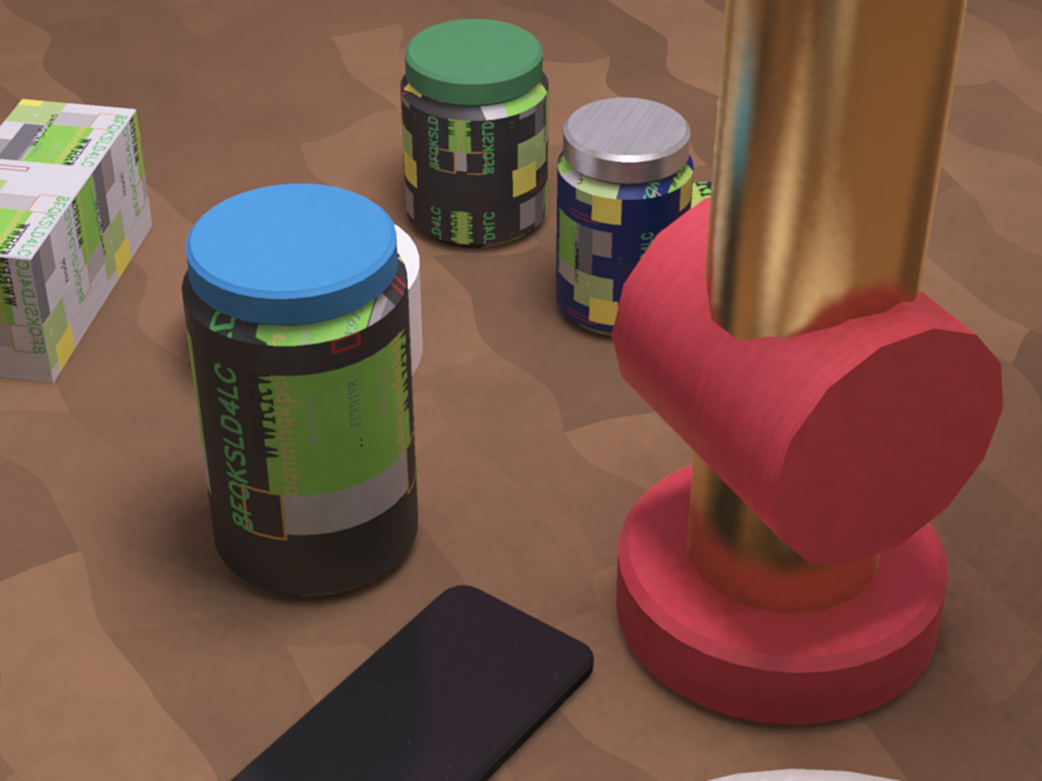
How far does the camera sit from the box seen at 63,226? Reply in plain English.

Along the camera's viewing axis, the box seen at 63,226 is 34.1 in out.

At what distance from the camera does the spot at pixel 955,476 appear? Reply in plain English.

The spot at pixel 955,476 has a depth from the camera of 26.4 in.

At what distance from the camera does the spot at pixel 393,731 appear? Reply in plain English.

The spot at pixel 393,731 lies at roughly 27.2 in from the camera.

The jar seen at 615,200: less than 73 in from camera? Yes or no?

Yes

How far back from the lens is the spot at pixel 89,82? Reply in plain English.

In camera coordinates, the spot at pixel 89,82 has a depth of 43.6 in.

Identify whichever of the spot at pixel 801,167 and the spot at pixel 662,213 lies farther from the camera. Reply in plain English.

Looking at the spot at pixel 801,167 and the spot at pixel 662,213, the one further back is the spot at pixel 662,213.

